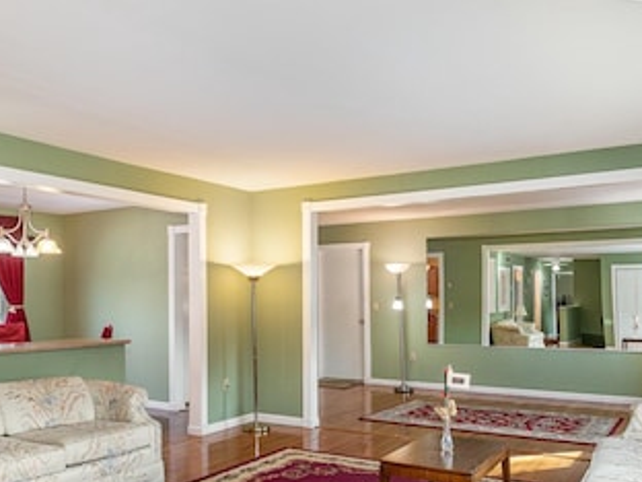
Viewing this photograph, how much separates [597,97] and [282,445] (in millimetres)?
3620

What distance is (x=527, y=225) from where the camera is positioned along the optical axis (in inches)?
338

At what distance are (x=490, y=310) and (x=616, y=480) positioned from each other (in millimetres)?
5839

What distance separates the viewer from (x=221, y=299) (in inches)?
254

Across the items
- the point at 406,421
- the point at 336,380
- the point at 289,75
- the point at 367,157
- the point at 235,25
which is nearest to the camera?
the point at 235,25

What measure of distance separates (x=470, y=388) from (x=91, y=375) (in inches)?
209

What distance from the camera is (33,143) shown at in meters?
4.76

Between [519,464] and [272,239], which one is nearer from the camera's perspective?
[519,464]

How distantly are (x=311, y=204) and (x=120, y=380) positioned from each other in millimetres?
2510

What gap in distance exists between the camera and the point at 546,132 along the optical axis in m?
4.83

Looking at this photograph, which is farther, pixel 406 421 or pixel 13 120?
pixel 406 421

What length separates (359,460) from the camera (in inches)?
199

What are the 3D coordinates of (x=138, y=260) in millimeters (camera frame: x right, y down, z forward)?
(-2201, 249, 7750)

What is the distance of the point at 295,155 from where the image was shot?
5344 millimetres

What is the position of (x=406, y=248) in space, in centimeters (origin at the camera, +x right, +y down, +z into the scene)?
(122, 13, 943)

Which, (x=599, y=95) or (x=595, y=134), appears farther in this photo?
(x=595, y=134)

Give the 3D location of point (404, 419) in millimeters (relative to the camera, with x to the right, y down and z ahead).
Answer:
(878, 1896, 6762)

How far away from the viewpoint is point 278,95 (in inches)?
151

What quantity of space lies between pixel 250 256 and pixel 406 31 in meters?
4.18

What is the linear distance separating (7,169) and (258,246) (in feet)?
9.35

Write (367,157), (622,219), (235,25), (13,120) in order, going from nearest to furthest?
(235,25)
(13,120)
(367,157)
(622,219)

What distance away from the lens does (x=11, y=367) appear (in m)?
4.41

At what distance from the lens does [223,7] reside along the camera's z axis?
107 inches
